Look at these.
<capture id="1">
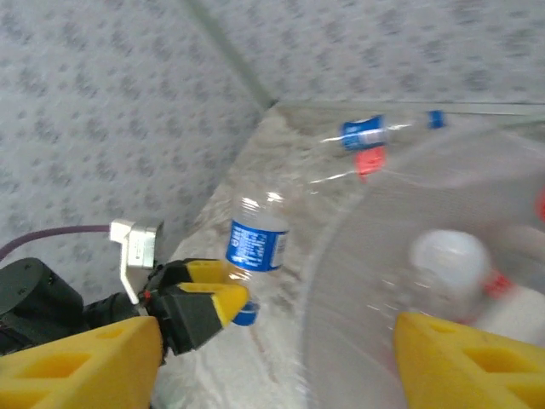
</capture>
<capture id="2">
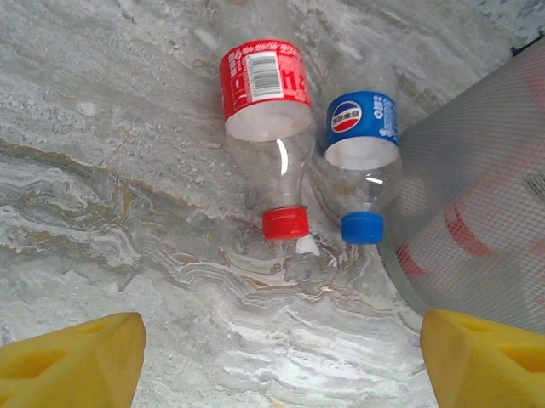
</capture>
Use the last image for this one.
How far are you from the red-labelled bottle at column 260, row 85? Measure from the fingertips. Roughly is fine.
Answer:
161mm
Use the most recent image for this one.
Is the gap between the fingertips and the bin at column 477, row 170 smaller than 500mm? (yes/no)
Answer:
yes
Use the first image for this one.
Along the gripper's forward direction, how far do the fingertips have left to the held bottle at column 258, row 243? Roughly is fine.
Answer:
191mm
